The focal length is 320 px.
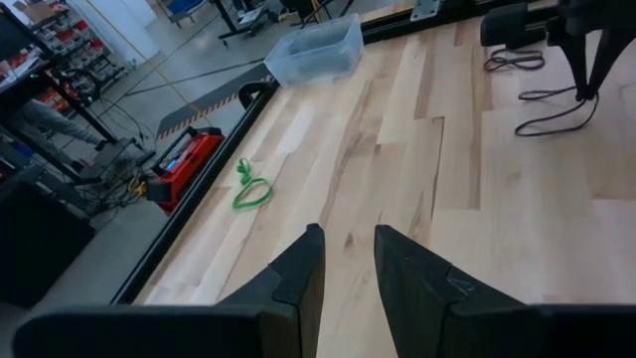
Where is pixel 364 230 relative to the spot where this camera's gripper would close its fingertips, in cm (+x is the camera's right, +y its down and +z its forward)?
(3.7, 3.3, 24.1)

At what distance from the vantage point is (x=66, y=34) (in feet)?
14.137

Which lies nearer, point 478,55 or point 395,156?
point 395,156

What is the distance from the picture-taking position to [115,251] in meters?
2.046

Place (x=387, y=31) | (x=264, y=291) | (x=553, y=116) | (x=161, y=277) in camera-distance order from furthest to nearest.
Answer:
(x=387, y=31) → (x=161, y=277) → (x=553, y=116) → (x=264, y=291)

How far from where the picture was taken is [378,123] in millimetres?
471

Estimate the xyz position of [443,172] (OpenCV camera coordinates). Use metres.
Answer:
(0.138, -0.011, 0.361)

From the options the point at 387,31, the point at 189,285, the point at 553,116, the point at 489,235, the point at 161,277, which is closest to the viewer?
the point at 489,235

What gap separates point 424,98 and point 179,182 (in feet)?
4.716

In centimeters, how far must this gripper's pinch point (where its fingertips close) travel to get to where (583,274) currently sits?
23.4

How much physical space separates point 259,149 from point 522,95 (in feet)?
1.278

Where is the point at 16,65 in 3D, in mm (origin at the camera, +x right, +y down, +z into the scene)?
(-2191, -840, 2298)

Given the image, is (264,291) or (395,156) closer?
(264,291)

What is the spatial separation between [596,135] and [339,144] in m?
0.293

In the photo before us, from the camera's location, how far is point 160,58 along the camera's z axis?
511.0cm

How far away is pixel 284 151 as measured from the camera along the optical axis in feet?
1.704

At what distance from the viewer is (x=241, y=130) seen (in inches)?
23.88

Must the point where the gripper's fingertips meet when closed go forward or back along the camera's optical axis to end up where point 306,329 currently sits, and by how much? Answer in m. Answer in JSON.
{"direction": "back", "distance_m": 0.043}

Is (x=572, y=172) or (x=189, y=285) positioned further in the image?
(x=189, y=285)

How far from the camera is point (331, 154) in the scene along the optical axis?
464mm

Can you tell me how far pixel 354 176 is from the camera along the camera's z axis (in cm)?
41.4

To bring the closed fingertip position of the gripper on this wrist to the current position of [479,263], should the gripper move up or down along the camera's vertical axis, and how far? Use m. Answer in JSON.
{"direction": "down", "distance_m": 0.051}

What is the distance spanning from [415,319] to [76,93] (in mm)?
3496

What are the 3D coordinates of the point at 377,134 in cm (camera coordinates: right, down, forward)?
(7.9, -6.6, 45.3)

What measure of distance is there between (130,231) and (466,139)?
7.582 feet

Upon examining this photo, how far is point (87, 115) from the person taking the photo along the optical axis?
9.322 feet

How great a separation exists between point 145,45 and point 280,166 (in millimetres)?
5979
